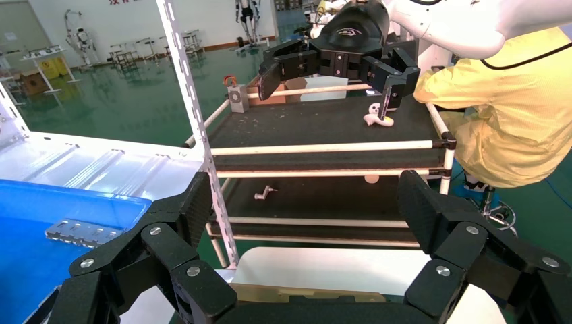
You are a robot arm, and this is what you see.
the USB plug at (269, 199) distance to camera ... Can't see any USB plug.
deeper of the dark shelf cart at (324, 128) and pixel (381, 298) ... The dark shelf cart at (324, 128).
